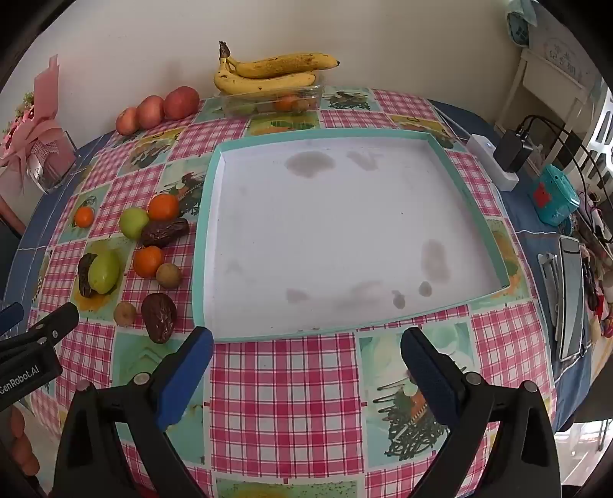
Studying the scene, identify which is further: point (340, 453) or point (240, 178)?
point (240, 178)

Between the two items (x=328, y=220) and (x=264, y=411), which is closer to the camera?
(x=264, y=411)

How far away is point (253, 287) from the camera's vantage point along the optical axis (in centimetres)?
19.9

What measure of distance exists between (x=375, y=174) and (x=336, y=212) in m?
0.077

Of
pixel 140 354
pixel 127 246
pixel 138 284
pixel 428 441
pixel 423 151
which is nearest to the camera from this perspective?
pixel 428 441

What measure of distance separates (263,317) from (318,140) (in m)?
0.217

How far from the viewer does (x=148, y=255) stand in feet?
0.616

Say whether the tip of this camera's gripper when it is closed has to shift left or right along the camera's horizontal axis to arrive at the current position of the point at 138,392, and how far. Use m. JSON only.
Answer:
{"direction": "left", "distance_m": 0.054}

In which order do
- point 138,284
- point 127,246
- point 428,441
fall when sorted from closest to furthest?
point 428,441 → point 138,284 → point 127,246

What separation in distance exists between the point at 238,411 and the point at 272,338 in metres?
0.069

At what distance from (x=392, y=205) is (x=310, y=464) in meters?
0.254

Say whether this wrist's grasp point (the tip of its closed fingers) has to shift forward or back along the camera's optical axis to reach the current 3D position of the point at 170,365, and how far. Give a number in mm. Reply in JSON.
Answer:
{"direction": "back", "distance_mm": 61}

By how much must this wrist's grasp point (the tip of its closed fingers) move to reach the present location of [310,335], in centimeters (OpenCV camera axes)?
(0.3, 1.6, 3.8)

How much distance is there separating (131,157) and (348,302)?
1.424 ft

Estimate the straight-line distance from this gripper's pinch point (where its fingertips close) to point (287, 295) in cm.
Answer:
6.9

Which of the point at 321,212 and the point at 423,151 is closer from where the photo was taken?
the point at 321,212

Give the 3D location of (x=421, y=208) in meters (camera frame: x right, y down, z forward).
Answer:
(0.127, -0.060, 0.232)

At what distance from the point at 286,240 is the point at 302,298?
0.192 feet

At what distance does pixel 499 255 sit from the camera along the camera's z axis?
177 millimetres

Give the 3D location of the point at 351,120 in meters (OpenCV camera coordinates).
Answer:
(0.073, -0.226, 0.318)

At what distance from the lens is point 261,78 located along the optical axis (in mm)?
305

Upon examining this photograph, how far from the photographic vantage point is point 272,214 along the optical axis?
0.231 m

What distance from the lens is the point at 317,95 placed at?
0.297m

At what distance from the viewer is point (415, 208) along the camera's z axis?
232mm

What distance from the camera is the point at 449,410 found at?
2.12 inches

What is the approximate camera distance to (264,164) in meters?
0.265

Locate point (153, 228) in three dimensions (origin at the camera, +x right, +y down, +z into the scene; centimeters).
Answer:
(-15.3, -3.5, 20.0)
